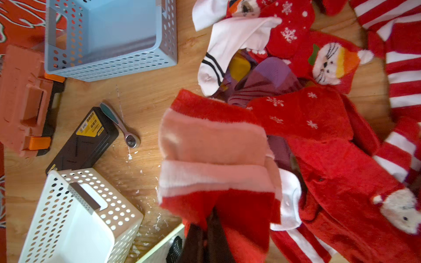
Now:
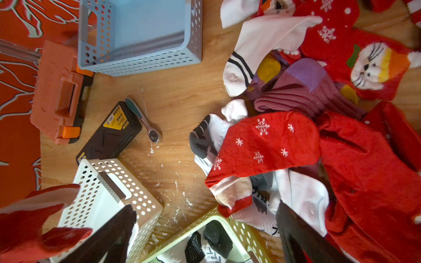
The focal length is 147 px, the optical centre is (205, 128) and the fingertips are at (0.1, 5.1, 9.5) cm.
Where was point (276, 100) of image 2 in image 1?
[247, 97]
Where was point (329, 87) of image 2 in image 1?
[294, 83]
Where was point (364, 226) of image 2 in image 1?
[332, 211]
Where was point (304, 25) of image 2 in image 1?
[267, 26]
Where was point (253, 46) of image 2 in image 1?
[223, 46]
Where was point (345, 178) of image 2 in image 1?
[314, 168]
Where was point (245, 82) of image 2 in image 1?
[218, 81]
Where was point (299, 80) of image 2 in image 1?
[266, 77]
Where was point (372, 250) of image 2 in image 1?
[340, 233]
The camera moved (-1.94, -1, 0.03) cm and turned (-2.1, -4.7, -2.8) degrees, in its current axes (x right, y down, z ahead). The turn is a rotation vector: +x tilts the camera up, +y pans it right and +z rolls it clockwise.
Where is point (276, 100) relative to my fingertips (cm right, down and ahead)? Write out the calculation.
In image 1: (247, 97)
Lens distortion: small
Without the rotation = (247, 97) rotated by (2.1, 4.7, 2.8) degrees = (262, 93)
Parallax in x = 262 - 276 = -14 px
Pixels from centre = 262 - 205 = 57 px
Depth = (focal length × move right - pixels from centre × move ahead) / parallax = (147 × (-1.94) - 57 × 0.03) / (-14) = (-285.18 - 1.71) / (-14) = -286.89 / (-14) = 20.5 cm
Right of the camera ≈ 9.9 cm
Down from the camera ≈ -3.6 cm
Offset = (right, down, depth) - fingertips = (9.9, -3.6, 20.5) - (0.1, 5.1, 9.5) = (9.8, -8.7, 11.0) cm
Between the fingers? no
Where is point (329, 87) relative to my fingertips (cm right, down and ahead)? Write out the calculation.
In image 1: (294, 83)
Lens distortion: small
Without the rotation = (294, 83) rotated by (2.1, 4.7, 2.8) degrees = (315, 79)
Parallax in x = 315 - 329 = -14 px
Pixels from centre = 315 - 205 = 110 px
Depth = (focal length × move right - pixels from centre × move ahead) / parallax = (147 × (-1.94) - 110 × 0.03) / (-14) = (-285.18 - 3.3) / (-14) = -288.48 / (-14) = 20.6 cm
Right of the camera ≈ 17.4 cm
Down from the camera ≈ -5.3 cm
Offset = (right, down, depth) - fingertips = (17.4, -5.3, 20.6) - (0.1, 5.1, 9.5) = (17.3, -10.4, 11.1) cm
Between the fingers? no
